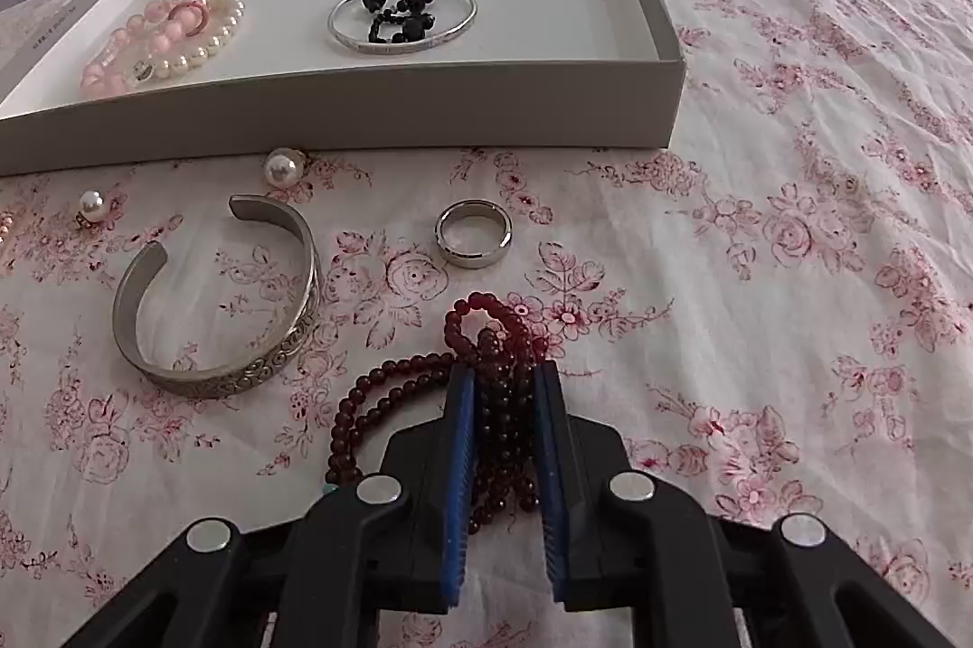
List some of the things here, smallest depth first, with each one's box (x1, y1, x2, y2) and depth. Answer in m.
1. pearl earring: [77, 190, 109, 228], 0.166 m
2. pearl earring: [265, 148, 307, 191], 0.171 m

